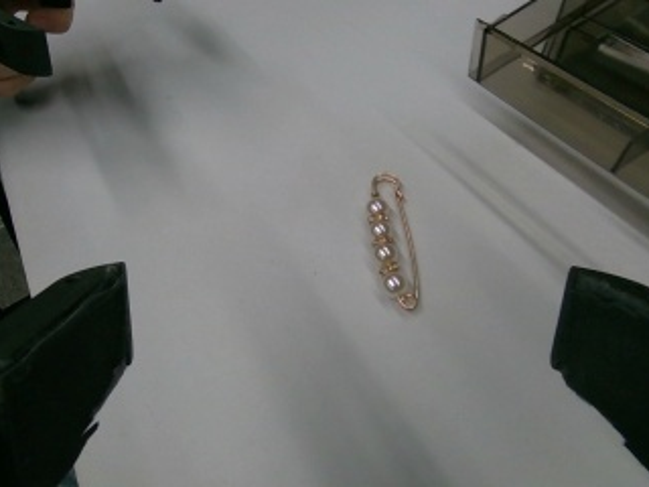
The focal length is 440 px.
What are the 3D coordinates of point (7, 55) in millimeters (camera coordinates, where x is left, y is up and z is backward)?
(141, 83, -185)

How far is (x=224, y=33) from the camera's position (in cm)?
33.2

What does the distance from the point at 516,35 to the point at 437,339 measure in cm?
14.1

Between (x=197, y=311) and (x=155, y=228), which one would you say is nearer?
(x=197, y=311)

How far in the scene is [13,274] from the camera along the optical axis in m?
1.185

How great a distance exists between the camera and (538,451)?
16.4 centimetres

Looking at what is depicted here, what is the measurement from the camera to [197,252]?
0.229 meters

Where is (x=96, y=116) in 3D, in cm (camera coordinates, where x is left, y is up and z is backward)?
(16.2, 9.0, -30.2)

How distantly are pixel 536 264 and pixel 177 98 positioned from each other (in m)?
0.245

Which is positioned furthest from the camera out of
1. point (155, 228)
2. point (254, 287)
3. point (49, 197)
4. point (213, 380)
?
point (49, 197)

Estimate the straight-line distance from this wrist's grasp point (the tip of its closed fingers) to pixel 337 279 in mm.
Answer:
98

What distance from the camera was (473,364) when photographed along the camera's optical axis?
0.599 feet

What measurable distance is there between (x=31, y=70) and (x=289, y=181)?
0.437 ft

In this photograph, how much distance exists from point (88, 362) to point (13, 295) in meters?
1.360

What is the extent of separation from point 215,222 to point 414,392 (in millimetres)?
133

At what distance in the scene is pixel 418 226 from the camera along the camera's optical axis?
0.219 m

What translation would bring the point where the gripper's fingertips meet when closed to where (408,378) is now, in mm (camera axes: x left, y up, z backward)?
(-33, -49, -70)

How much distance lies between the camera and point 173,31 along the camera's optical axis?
0.344 metres

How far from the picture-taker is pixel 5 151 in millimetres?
296

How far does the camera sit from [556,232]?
0.208 meters

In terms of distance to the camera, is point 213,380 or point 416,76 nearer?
point 213,380

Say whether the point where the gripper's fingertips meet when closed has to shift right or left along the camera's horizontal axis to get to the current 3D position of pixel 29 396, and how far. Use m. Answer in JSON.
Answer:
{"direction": "left", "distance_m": 0.040}

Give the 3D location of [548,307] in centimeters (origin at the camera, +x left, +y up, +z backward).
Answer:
(-9.4, -2.7, -19.1)

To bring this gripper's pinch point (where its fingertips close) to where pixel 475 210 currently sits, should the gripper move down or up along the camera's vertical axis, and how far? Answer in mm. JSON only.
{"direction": "up", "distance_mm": 23}

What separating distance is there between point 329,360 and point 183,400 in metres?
0.067

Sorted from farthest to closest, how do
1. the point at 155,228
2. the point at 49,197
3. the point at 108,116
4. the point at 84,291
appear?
the point at 108,116
the point at 49,197
the point at 155,228
the point at 84,291

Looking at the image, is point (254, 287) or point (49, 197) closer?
point (254, 287)
